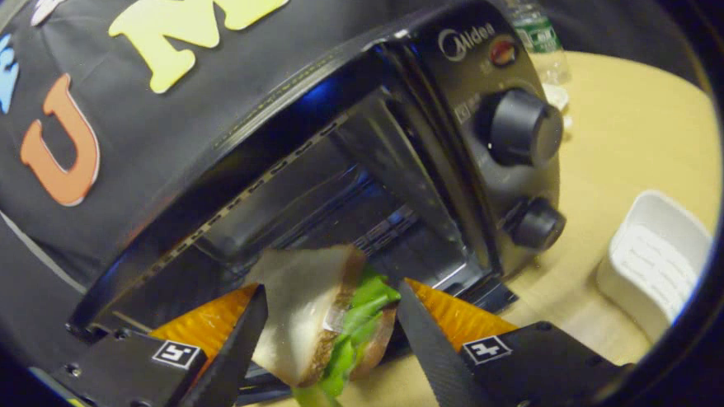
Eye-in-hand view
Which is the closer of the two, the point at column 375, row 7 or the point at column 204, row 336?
Should be the point at column 204, row 336.
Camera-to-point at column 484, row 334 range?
About 8.4 centimeters.
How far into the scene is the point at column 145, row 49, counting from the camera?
Roughly 29.9 centimeters.
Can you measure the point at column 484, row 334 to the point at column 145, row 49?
~64.8 centimeters
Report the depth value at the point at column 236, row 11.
The depth is 32.9 centimeters.
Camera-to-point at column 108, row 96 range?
Close to 31.4 centimeters.
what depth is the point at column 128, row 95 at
Around 33.5 centimeters.
